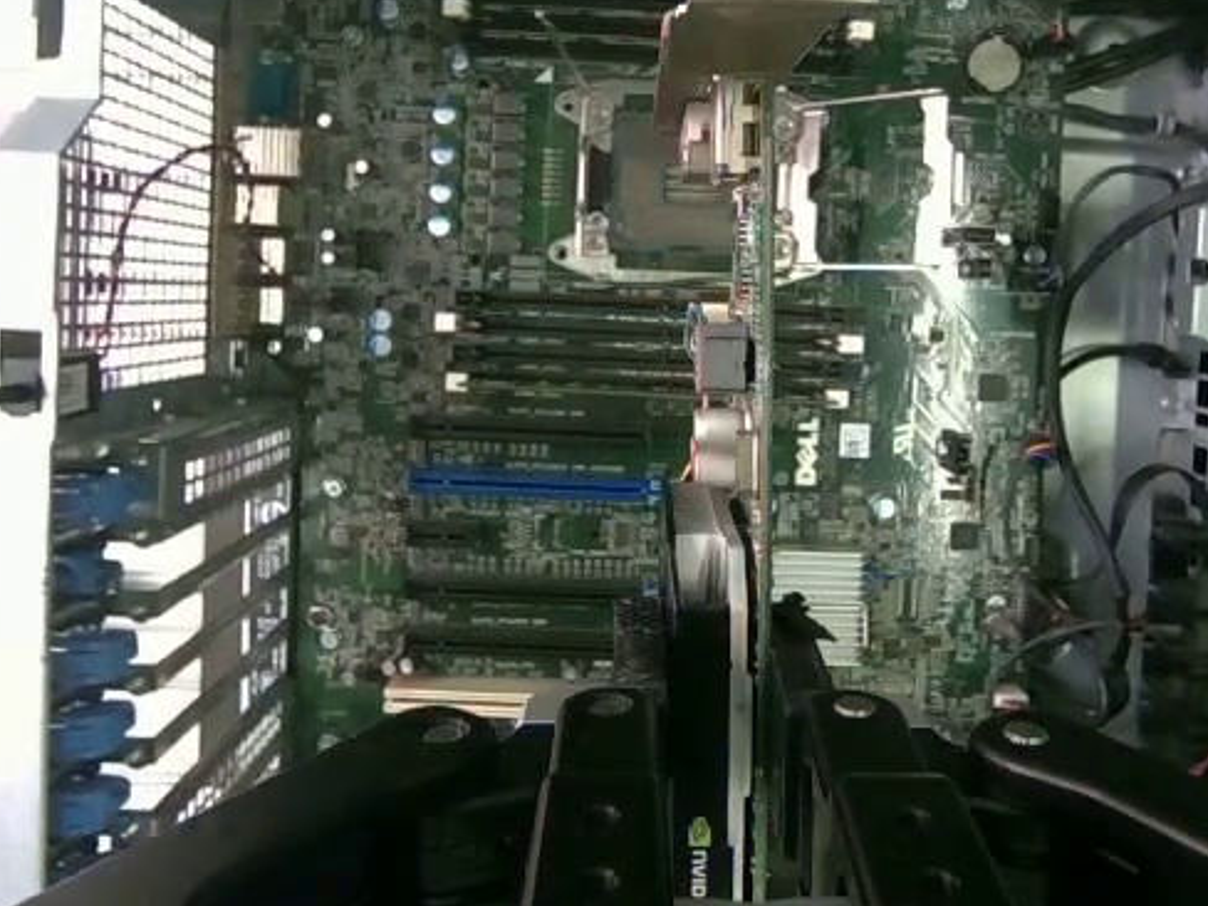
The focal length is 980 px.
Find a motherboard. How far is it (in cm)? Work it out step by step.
Location: (501, 273)
Endpoints: (272, 341), (1039, 318)
Apparent size = sqrt((1039 - 272)**2 + (341 - 318)**2) = 767 px
Real size ~ 29.1 cm
Depth = focal length * real size / apparent size = 980 * 29.1 / 767 = 37.2 cm
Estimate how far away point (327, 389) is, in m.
0.369
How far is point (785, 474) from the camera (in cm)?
37.4
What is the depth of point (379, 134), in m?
0.366
